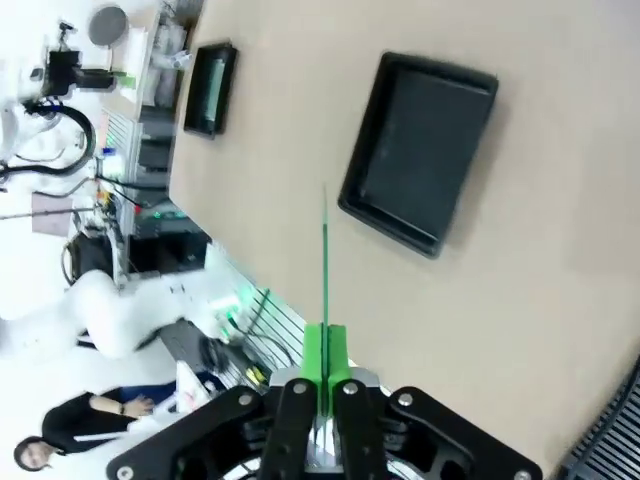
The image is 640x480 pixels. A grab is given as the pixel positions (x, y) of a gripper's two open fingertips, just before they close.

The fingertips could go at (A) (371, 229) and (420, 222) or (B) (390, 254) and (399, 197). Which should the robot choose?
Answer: B

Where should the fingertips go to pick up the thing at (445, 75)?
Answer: [[462, 154], [491, 167]]

